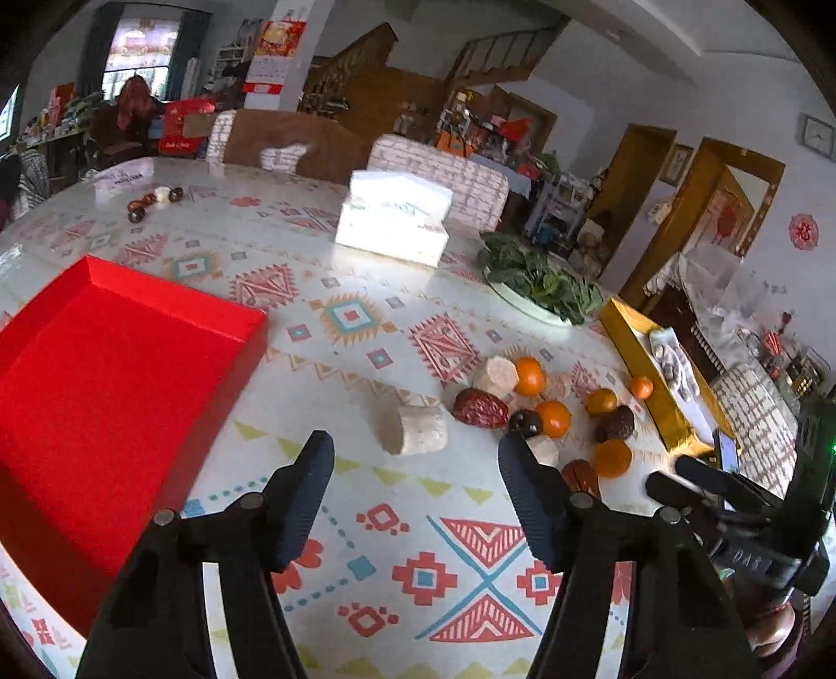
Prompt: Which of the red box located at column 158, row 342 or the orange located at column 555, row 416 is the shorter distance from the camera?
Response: The red box is nearer.

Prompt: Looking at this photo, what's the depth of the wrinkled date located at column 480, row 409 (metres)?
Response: Close to 0.228 metres.

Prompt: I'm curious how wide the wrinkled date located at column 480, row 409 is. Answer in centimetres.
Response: Best guess: 2.6 centimetres.

